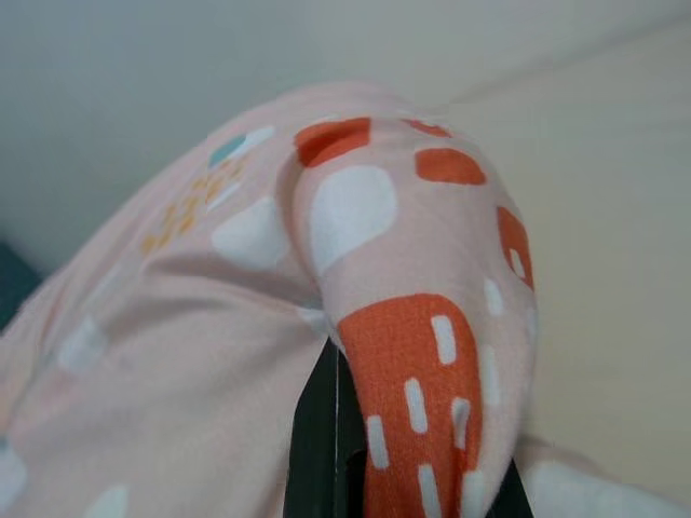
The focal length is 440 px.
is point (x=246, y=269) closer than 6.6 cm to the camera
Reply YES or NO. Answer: NO
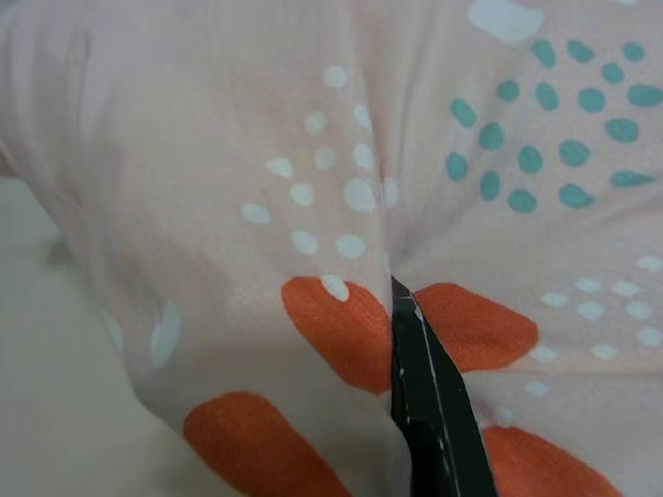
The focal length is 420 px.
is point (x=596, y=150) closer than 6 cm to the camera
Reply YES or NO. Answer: NO
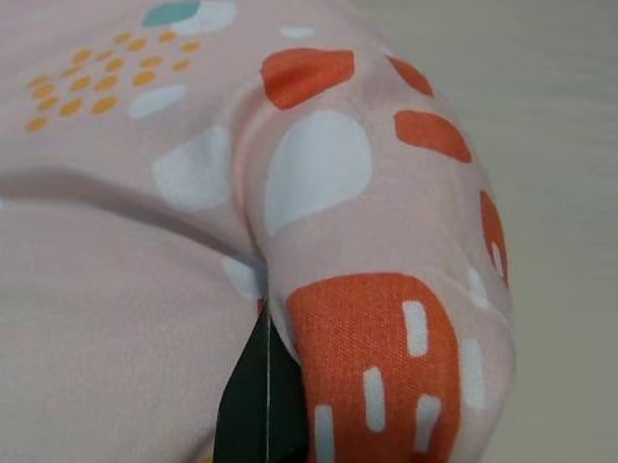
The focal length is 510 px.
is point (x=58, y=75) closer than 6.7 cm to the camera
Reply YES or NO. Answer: NO
